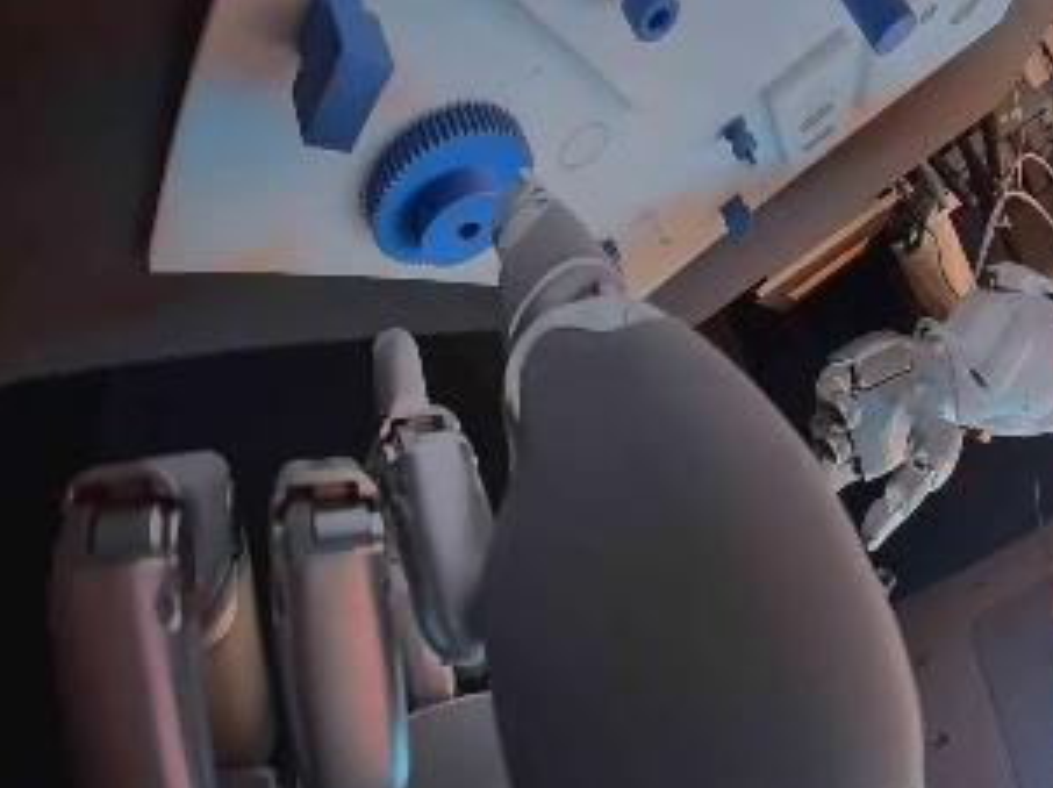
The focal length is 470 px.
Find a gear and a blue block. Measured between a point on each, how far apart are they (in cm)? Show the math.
Gear: pixel (448, 183), depth: about 14.1 cm
Blue block: pixel (339, 54), depth: about 7.5 cm
Gap across the image: about 1.0 cm
Depth gap = 14.1 - 7.5 = 6.6 cm
Straight-line distance = sqrt(gap across the image^2 + depth gap^2) = sqrt(1.0^2 + 6.6^2) = 6.7 cm
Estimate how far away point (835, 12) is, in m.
0.157
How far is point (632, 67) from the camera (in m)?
0.140
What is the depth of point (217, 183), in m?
0.111
